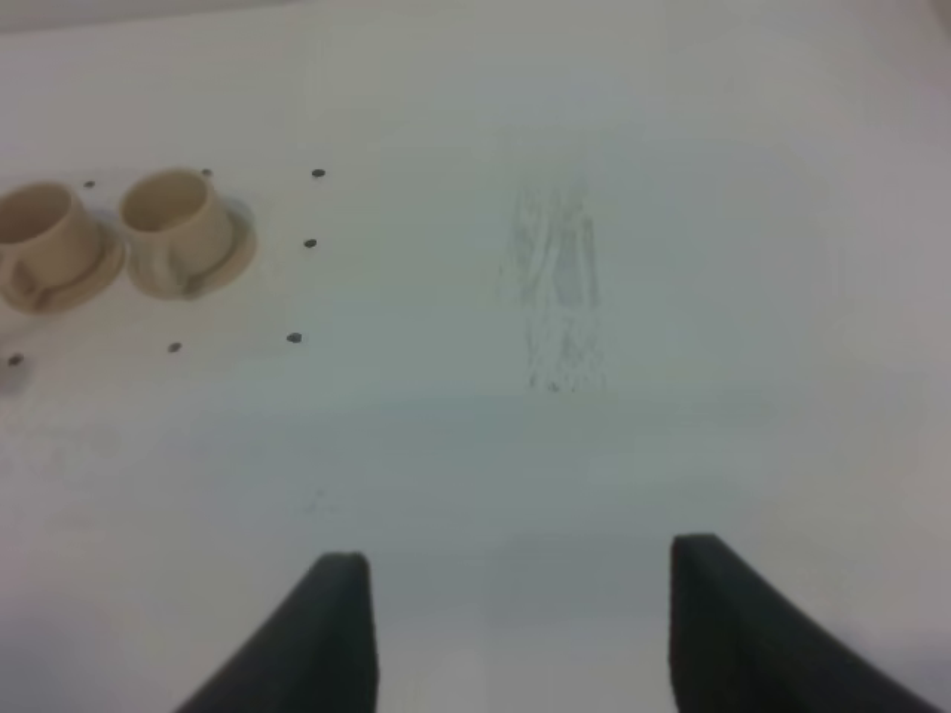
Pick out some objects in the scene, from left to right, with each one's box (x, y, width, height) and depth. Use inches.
- beige saucer: [0, 223, 125, 92], 19.7 in
- beige cup: [0, 183, 106, 127], 18.8 in
- beige cup: [120, 169, 115, 128], 18.5 in
- beige saucer: [128, 211, 128, 89], 20.3 in

